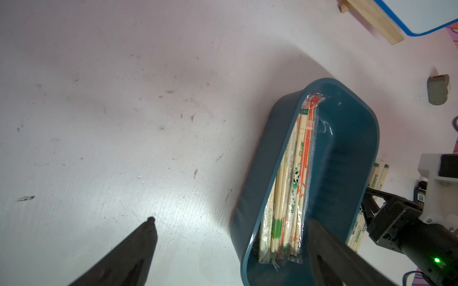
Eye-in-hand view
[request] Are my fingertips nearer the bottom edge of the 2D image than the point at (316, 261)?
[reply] No.
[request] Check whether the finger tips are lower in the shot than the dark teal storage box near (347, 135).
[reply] Yes.
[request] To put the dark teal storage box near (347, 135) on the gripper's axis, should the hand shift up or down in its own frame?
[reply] Down.
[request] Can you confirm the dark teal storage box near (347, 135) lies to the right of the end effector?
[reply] Yes.
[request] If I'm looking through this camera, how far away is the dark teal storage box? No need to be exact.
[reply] 26 cm.
